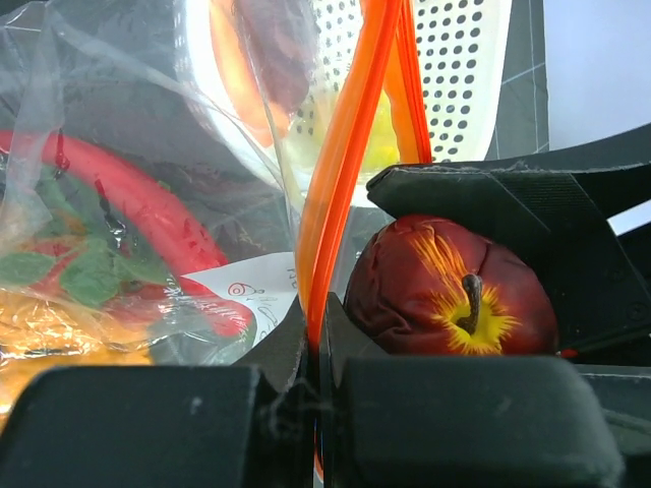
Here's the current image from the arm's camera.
The image puts the red chili seen at [153, 215] at a depth of 23.8 cm.
As far as I can tell, the spot at pixel [366, 298] is 12.4 cm from the camera.
The spot at pixel [523, 318] is at a depth of 11.6 cm.
Looking through the camera, the spot at pixel [124, 196] is about 23.1 cm away.
